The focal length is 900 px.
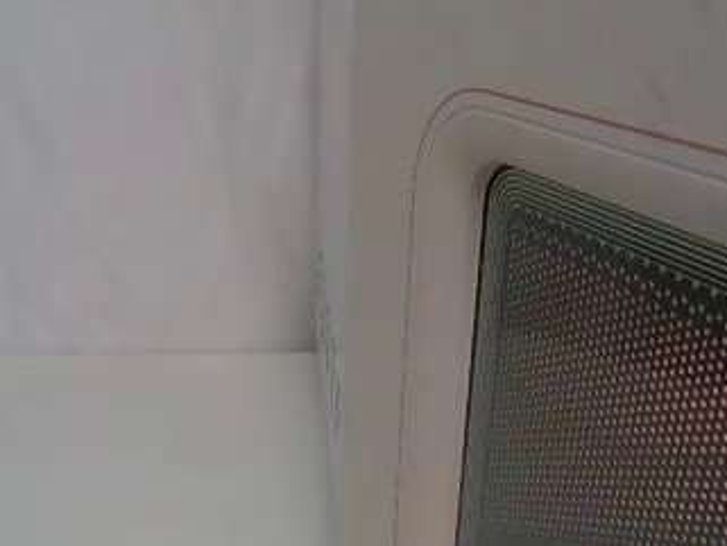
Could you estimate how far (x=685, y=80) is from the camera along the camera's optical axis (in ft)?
0.477

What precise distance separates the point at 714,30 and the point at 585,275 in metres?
0.059

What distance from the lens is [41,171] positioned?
1.738 feet

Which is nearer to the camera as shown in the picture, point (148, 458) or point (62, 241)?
point (148, 458)

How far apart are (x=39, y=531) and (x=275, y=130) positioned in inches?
10.28

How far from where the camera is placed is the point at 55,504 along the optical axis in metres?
0.409

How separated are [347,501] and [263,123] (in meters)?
0.305

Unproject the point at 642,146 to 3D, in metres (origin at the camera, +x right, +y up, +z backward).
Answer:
(0.051, 0.023, -0.165)

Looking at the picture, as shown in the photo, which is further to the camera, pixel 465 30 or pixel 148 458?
pixel 148 458

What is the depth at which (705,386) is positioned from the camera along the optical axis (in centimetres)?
15.8

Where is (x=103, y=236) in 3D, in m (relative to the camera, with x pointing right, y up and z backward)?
(-0.158, 0.022, -0.548)

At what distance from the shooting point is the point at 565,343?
0.630ft

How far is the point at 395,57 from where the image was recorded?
223 mm

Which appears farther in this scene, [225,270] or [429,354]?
[225,270]

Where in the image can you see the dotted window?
(725, 526)

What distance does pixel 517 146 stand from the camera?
190 mm

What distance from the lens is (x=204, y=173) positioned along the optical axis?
0.540 m

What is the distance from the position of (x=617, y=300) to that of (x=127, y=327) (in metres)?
0.442
